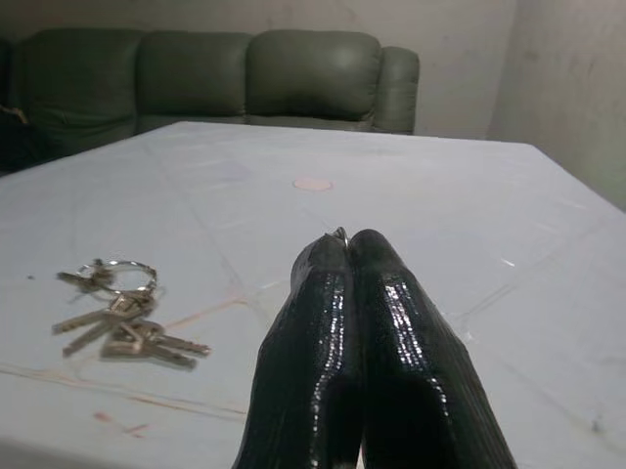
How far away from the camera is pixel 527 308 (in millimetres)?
286

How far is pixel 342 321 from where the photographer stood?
66 mm

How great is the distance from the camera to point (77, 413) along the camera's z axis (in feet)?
0.634

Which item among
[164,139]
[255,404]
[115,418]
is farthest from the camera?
[164,139]

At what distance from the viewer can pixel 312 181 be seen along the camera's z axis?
53.4 cm

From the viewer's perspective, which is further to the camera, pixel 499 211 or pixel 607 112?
pixel 607 112

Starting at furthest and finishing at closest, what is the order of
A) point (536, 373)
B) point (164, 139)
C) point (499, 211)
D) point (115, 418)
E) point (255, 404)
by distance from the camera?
1. point (164, 139)
2. point (499, 211)
3. point (536, 373)
4. point (115, 418)
5. point (255, 404)

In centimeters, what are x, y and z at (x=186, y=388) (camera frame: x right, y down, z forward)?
(-6.7, 8.5, 20.9)

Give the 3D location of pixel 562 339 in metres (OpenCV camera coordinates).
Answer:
(0.164, 0.073, 0.256)

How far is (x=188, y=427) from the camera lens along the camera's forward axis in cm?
18.9

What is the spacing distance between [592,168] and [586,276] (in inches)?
30.04

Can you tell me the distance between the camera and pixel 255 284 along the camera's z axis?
299 millimetres

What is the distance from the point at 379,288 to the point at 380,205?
1.313 ft

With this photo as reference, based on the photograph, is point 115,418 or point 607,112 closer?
point 115,418

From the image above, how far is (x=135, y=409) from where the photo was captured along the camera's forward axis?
197mm

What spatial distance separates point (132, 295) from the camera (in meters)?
0.270

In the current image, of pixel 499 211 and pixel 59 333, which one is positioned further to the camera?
pixel 499 211

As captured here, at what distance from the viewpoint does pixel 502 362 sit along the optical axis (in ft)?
0.773

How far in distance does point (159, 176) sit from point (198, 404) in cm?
39.1

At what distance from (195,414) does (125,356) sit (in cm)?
6.2

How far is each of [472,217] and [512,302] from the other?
0.546 feet

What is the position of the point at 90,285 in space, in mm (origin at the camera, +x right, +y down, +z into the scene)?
(-160, 42, 285)

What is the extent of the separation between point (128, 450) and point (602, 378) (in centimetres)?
25.5
